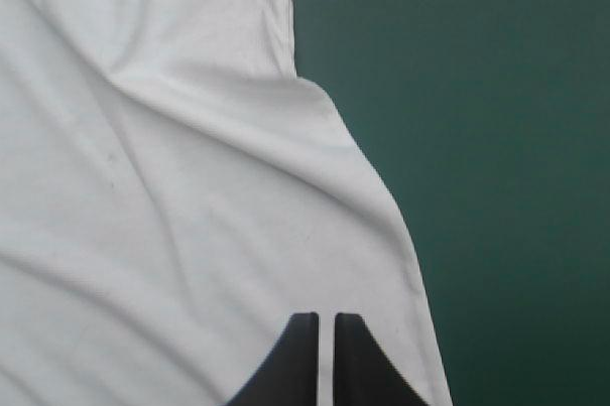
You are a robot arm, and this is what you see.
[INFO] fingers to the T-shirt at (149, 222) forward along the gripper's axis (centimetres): 15.6
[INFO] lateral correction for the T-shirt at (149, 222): left
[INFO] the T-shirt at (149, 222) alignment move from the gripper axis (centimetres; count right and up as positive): -9.7, -2.7
